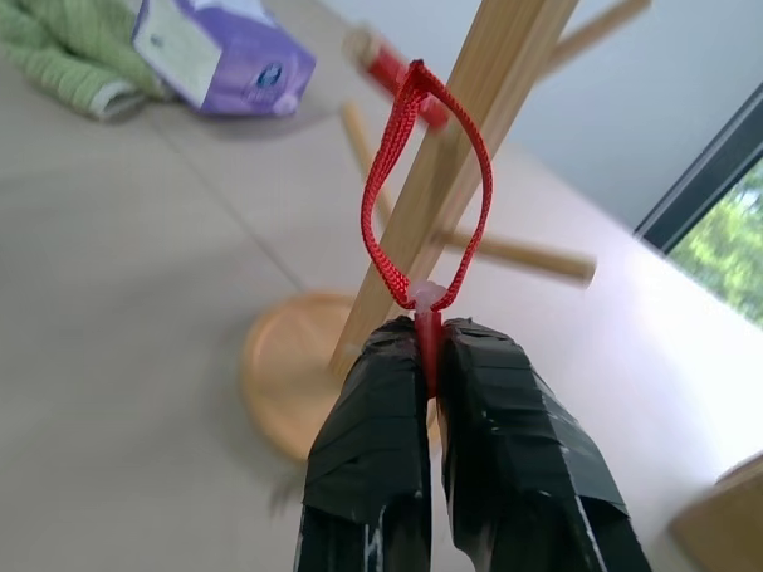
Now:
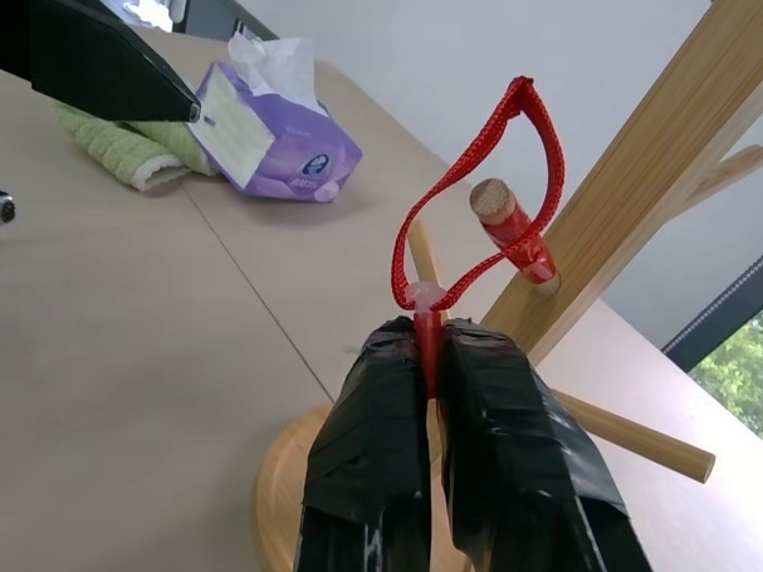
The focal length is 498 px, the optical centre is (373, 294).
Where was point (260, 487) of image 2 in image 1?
[243, 366]
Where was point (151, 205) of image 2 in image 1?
[113, 134]
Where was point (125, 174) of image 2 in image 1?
[81, 104]
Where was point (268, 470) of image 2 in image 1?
[248, 352]
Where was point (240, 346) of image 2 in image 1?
[215, 254]
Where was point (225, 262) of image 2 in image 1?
[193, 180]
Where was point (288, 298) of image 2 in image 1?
[257, 208]
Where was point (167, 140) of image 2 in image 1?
[118, 63]
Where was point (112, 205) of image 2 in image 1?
[76, 137]
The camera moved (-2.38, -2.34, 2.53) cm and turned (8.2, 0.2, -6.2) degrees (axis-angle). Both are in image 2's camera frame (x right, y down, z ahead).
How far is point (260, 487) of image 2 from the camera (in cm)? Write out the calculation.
Same point in image 1: (243, 366)
Lens distortion: small
With the camera's turn undone = (243, 366) rotated by (-8.2, -0.2, 6.2) degrees = (226, 426)
Parallax in y = 426 - 487 = -61 px
Pixels from centre = 426 - 294 = 132 px
Depth = (focal length * move down - pixels from centre * move ahead) / parallax = (498 * (-2.34) - 132 * 2.53) / (-61) = (-1165.32 - 333.96) / (-61) = -1499.28 / (-61) = 24.6 cm
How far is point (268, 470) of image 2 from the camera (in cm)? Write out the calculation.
Same point in image 1: (248, 352)
Lens distortion: small
With the camera's turn undone = (248, 352) rotated by (-8.2, -0.2, 6.2) degrees = (233, 411)
Parallax in y = 411 - 470 = -59 px
Pixels from centre = 411 - 294 = 117 px
Depth = (focal length * move down - pixels from centre * move ahead) / parallax = (498 * (-2.34) - 117 * 2.53) / (-59) = (-1165.32 - 296.01) / (-59) = -1461.33 / (-59) = 24.8 cm
